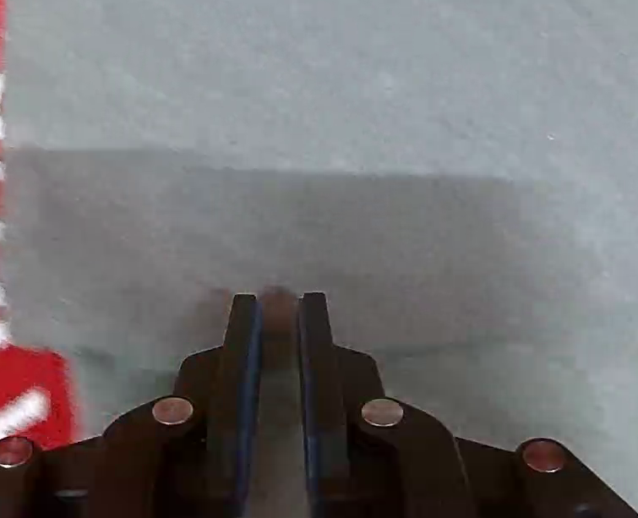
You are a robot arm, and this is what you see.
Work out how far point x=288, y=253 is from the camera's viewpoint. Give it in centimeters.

14.0cm.

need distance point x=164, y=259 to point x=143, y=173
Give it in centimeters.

2.5cm.

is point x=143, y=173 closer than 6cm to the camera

No.

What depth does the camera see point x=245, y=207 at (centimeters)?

14.1cm.

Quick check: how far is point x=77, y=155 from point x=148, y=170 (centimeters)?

2.3cm.

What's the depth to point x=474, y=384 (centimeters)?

14.6cm.

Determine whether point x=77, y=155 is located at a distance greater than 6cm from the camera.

Yes.

